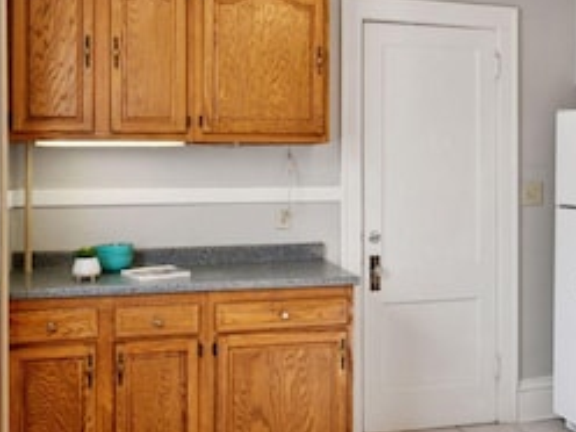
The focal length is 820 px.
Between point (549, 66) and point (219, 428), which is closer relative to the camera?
point (219, 428)

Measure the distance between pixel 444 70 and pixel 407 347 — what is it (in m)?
1.46

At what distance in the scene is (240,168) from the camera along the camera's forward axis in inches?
157

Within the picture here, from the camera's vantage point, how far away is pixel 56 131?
3446 mm

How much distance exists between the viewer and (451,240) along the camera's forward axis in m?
4.25

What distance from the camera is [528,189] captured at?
433cm

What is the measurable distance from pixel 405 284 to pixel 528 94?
48.6 inches

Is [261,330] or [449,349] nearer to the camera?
[261,330]

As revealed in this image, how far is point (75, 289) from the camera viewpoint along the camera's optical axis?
128 inches

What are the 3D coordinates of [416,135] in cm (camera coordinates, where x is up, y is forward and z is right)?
(42, 419, 68)

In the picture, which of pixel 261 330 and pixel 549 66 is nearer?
pixel 261 330

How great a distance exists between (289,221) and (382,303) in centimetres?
65

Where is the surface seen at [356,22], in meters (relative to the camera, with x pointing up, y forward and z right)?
(0.98, 4.06, 0.35)

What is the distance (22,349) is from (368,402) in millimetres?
1775

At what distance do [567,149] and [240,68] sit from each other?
172 centimetres

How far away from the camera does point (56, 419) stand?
10.7 ft

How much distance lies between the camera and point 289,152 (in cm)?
402

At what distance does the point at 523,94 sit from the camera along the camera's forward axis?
4.30 meters

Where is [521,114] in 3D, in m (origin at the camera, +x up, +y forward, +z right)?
(0.55, 4.30, 1.27)

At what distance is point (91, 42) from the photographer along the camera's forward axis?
3445 millimetres

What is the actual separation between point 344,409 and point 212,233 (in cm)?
106
